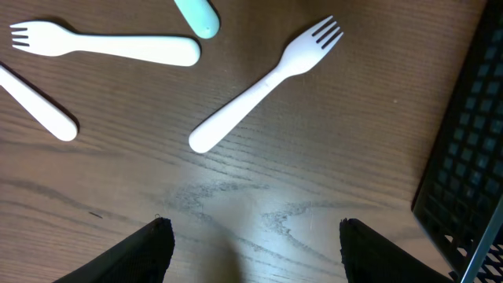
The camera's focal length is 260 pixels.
Input: Which way, left or right, should you tell someone standing in front of the camera and facing it to turn so the black basket at (x=458, y=204) is straight ahead?
Output: left
Input: To approach the black basket at (x=458, y=204), should a gripper at the image's centre head right or left in the picture?
Output: right
